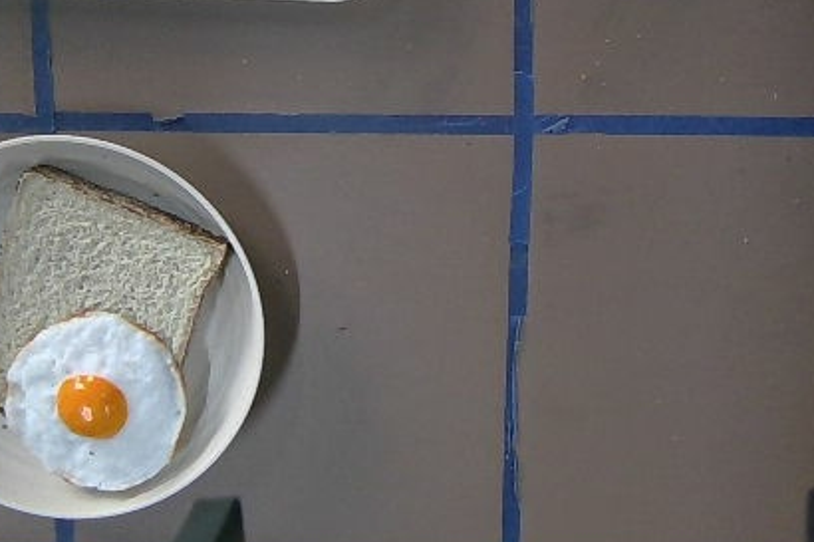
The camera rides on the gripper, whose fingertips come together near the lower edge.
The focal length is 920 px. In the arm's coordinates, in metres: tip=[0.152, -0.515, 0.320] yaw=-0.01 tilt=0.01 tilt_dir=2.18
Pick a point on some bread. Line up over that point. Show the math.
Bread: at (82, 245)
Spot straight below the gripper: (481, 241)
Error right in the image ~ -0.200 m
Error up in the image ~ 0.005 m
Image right, in the arm's axes = (cos(yaw), sin(yaw)) = (cos(-0.01), sin(-0.01)) = (1.000, -0.010)
Image up, in the arm's axes = (-sin(yaw), cos(yaw)) = (0.010, 1.000)
Move = error right * image right + error up * image up = -0.200 * (1.000, -0.010) + 0.005 * (0.010, 1.000) = (-0.200, 0.007) m
New position = tip + move = (0.152, -0.515) + (-0.200, 0.007) = (-0.048, -0.508) m
Distance to move = sqrt((-0.200)**2 + 0.007**2) = 0.200 m
Already lined up (within 0.02 m)? 0.200 >= 0.02, so no
